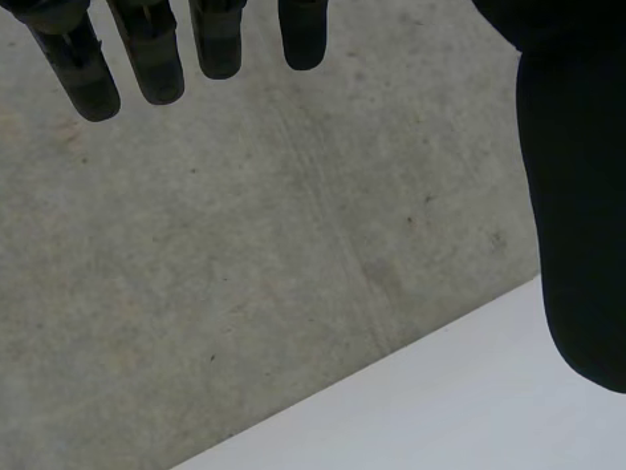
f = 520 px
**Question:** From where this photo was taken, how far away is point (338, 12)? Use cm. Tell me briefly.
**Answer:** Depth: 68.9 cm.

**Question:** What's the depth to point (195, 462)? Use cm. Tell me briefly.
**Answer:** 61.0 cm or so.

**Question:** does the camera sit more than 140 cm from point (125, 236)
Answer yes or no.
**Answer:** No

